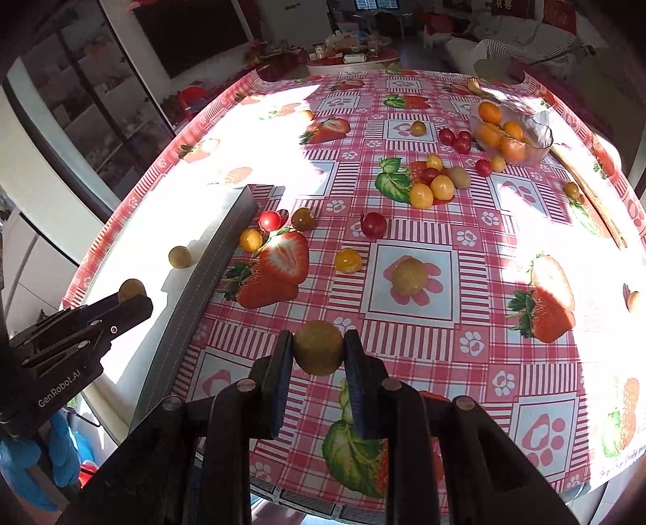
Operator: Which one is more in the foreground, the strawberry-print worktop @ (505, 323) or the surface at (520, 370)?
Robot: The surface at (520, 370).
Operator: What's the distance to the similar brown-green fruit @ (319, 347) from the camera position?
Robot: About 107 mm.
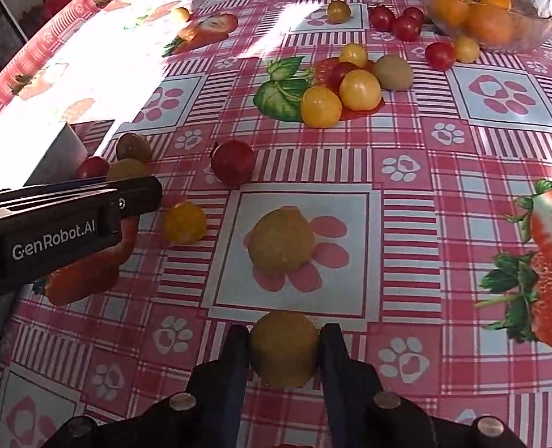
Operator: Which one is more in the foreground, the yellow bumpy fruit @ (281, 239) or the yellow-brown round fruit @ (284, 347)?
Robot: The yellow-brown round fruit.
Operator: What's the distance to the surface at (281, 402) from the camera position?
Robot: About 119 mm.
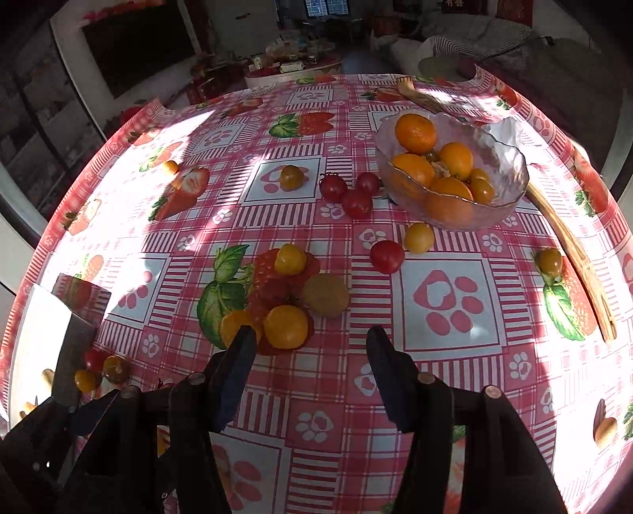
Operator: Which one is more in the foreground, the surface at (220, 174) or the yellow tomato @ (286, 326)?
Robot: The yellow tomato @ (286, 326).
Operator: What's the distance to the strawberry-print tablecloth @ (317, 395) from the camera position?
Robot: About 119 mm.
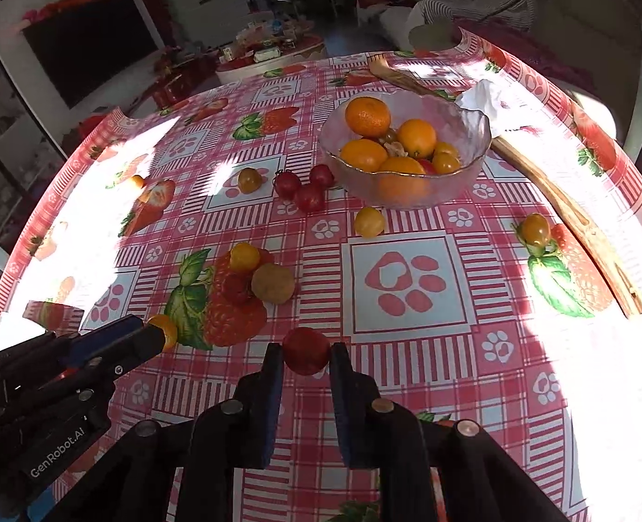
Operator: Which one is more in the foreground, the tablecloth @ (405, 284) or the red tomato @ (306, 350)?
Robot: The red tomato.
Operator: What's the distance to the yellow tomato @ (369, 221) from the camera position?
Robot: About 177 mm.
